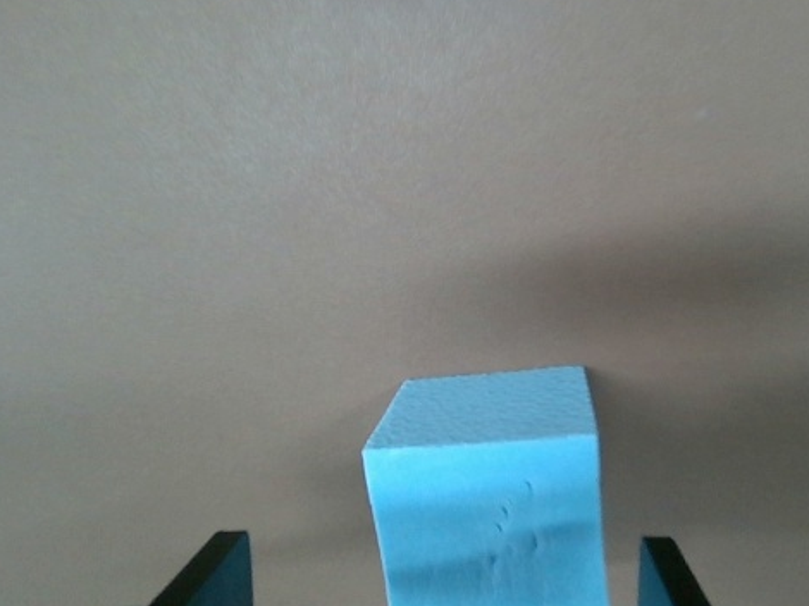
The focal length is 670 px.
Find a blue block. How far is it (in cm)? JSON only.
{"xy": [481, 463], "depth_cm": 15.3}
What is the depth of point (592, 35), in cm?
19.8
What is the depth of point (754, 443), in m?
0.22
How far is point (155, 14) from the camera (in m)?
0.20
